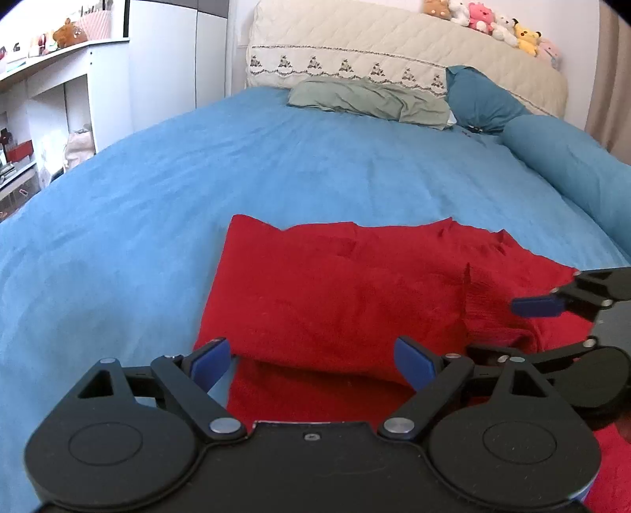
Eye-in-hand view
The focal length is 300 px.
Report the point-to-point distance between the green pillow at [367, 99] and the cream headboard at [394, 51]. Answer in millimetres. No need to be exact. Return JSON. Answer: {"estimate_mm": 487}
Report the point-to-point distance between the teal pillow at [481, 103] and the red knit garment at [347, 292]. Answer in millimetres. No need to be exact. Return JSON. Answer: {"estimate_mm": 1332}
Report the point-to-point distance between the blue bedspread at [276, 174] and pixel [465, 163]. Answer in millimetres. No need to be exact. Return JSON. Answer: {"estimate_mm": 477}
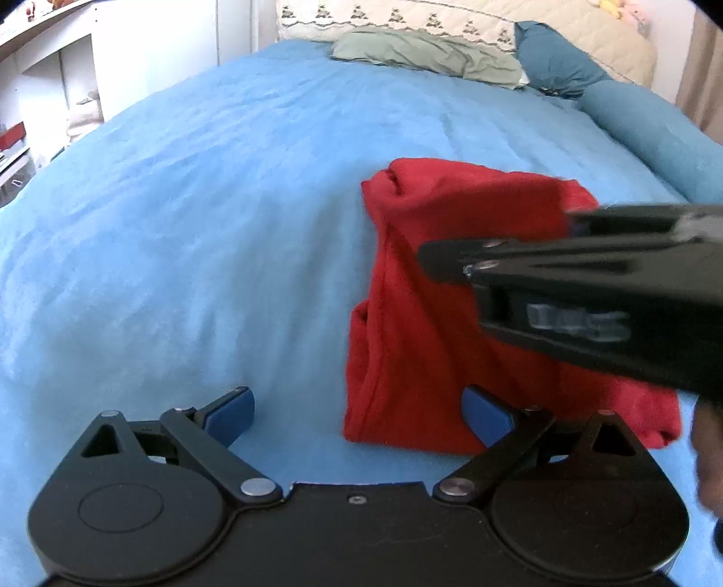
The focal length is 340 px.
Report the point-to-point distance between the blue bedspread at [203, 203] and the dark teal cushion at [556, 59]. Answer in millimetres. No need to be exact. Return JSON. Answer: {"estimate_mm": 1419}
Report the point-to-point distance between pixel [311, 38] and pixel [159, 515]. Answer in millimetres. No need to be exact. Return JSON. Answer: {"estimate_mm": 1557}
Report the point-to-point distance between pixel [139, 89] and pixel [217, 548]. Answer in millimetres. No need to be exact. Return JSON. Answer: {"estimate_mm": 973}
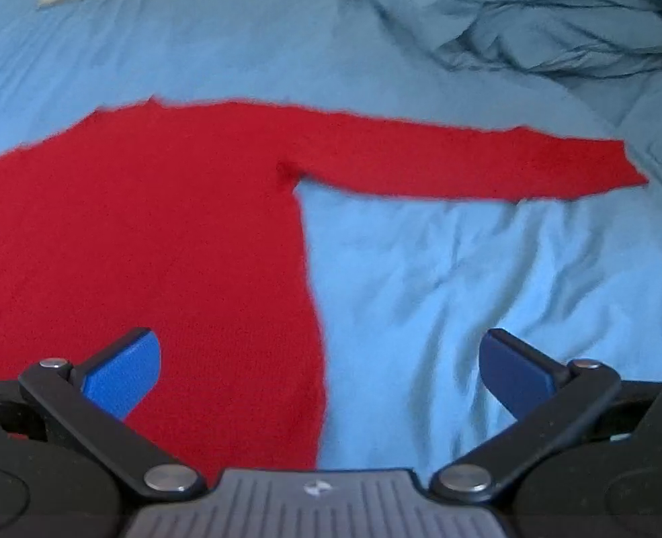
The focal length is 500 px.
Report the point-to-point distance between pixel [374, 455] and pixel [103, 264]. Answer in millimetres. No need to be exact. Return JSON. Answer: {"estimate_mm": 311}
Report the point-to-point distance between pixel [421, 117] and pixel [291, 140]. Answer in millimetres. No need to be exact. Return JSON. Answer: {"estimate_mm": 166}
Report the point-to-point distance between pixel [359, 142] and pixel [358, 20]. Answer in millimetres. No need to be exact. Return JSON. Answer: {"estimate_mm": 370}
